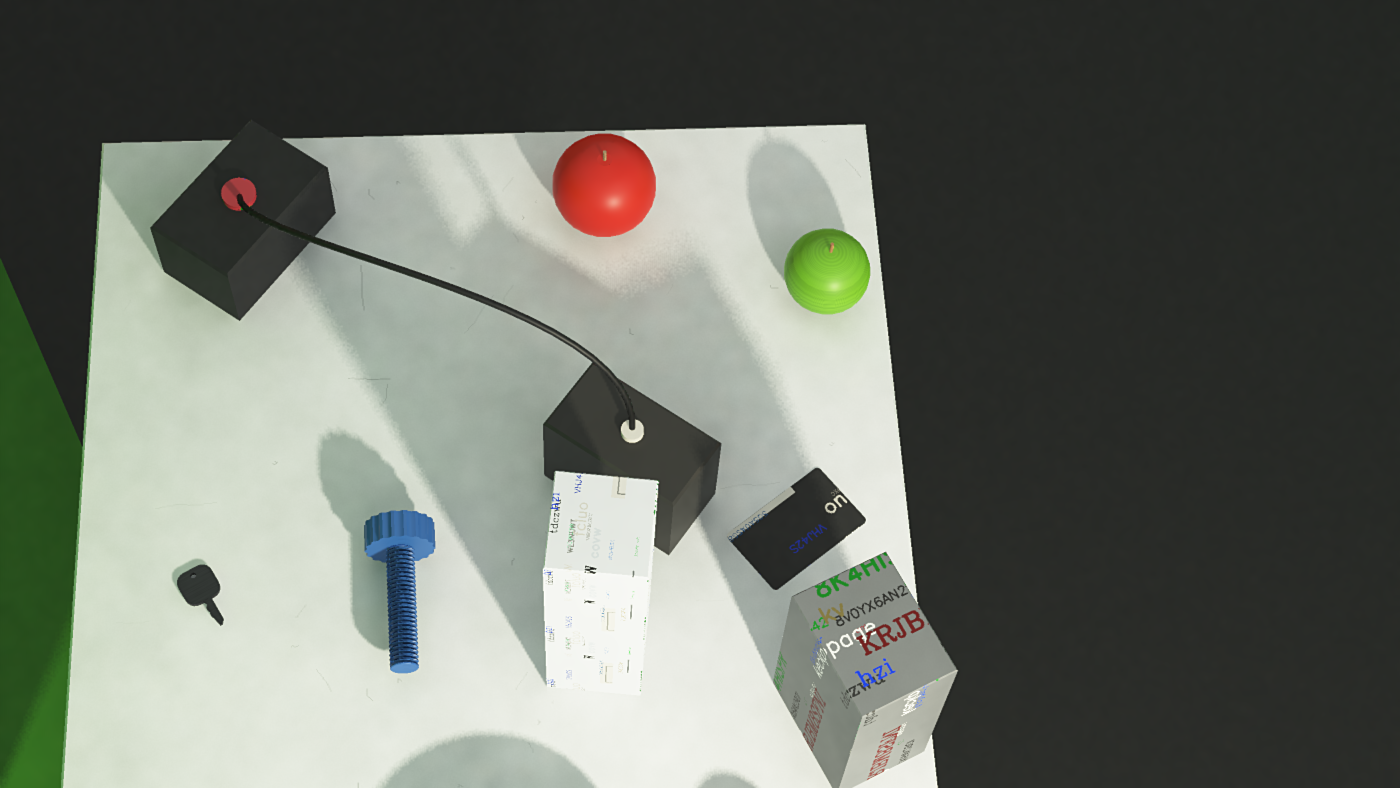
depth excess of the spot at (1354, 582) over the bolt @ (400, 553): 0.83 metres
the key @ (201, 589) depth from viewpoint: 1.60 metres
the card @ (796, 528) camera range: 1.65 metres
closer one (the spot at (59, 559), the box @ (862, 672)): the box @ (862, 672)
